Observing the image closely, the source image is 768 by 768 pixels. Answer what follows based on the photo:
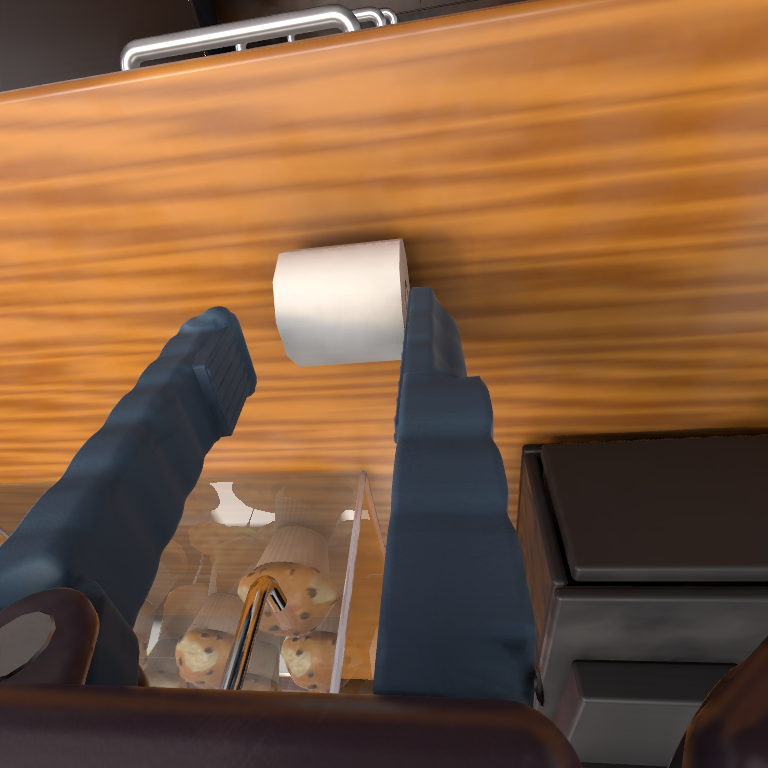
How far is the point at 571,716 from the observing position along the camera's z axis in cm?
27.4

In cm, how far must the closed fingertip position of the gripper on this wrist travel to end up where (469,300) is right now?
6.3

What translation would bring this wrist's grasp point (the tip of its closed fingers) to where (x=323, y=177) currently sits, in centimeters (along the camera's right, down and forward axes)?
(-3.9, -7.0, 1.5)

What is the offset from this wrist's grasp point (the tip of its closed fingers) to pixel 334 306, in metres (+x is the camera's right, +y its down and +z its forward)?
(-0.032, -0.009, -0.002)

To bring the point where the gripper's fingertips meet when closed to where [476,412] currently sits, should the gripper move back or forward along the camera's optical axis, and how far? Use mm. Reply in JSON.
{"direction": "back", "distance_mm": 88}

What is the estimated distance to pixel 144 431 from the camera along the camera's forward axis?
12.3 centimetres

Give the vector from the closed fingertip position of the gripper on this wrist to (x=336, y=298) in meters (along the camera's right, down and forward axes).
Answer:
(-0.031, -0.012, -0.002)

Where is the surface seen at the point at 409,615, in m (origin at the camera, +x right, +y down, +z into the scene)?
(0.004, 0.033, 0.065)

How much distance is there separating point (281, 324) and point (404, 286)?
57mm

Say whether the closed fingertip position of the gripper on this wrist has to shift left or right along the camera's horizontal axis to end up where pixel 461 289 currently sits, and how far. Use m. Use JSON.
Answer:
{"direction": "right", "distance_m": 0.029}

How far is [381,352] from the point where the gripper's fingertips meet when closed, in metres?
0.02

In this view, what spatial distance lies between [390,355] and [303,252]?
0.06 metres

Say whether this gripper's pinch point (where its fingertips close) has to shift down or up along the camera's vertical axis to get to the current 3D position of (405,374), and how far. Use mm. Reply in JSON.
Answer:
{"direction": "down", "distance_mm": 21}

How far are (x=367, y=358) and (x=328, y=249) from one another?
0.05 m

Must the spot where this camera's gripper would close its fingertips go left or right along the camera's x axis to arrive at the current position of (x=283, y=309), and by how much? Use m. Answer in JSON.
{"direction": "left", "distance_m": 0.054}

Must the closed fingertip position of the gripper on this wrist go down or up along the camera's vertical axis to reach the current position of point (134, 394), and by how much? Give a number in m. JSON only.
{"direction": "down", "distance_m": 0.027}

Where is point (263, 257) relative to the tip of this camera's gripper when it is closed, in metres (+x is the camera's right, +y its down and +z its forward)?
(-0.073, -0.041, 0.042)

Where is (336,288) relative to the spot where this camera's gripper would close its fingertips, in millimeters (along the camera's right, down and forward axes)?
(-31, -16, -3)

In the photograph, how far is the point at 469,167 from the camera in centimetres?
20.0

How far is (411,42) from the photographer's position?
6.84 inches
